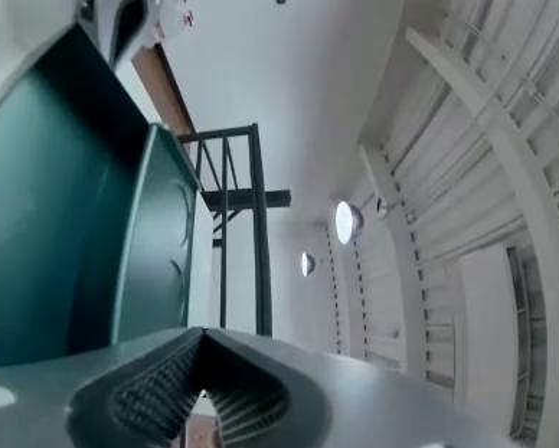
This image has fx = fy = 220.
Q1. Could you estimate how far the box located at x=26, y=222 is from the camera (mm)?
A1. 80 mm

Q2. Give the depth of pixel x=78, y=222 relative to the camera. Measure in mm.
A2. 129 mm

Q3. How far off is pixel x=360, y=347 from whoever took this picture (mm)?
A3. 3004 mm

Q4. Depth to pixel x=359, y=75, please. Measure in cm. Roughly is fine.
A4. 182 cm

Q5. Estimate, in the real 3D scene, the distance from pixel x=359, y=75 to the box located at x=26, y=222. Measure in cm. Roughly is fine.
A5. 238 cm

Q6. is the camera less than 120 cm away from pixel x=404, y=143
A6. nope

